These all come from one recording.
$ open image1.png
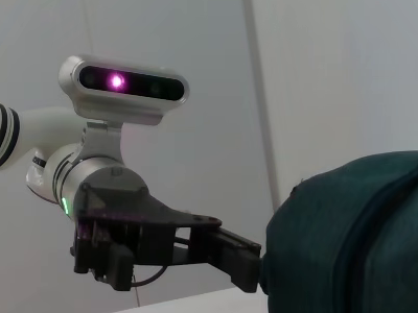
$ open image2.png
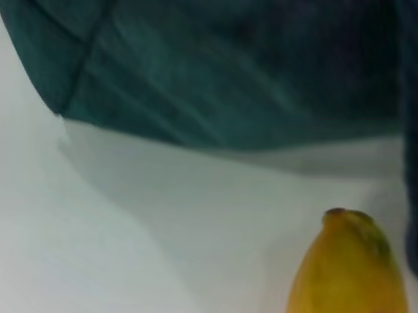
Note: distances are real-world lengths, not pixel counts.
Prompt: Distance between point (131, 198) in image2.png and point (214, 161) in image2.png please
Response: 0.1 feet.

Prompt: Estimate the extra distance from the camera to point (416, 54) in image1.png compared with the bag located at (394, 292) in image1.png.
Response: 1.8 feet.

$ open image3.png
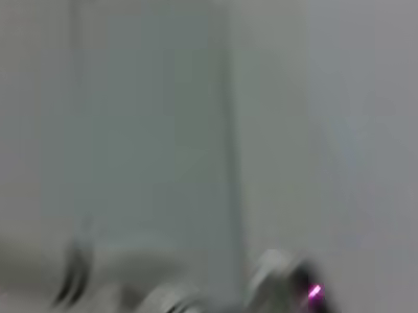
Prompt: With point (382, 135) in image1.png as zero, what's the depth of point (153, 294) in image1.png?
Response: 1.8 feet.

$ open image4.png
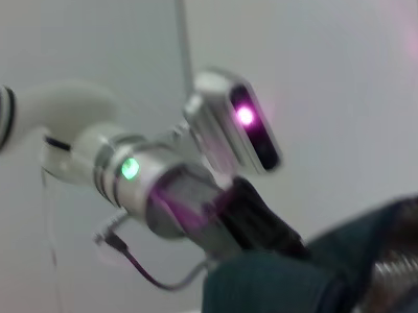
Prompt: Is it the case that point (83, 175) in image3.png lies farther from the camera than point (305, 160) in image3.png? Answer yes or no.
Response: Yes.

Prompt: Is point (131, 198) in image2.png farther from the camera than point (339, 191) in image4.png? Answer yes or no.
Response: No.

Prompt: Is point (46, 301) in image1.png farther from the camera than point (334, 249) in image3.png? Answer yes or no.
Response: Yes.

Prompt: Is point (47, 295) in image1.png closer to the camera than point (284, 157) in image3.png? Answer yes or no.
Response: No.

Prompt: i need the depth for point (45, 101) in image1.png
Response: 4.8 feet.

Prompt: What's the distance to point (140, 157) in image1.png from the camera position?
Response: 4.9 feet.

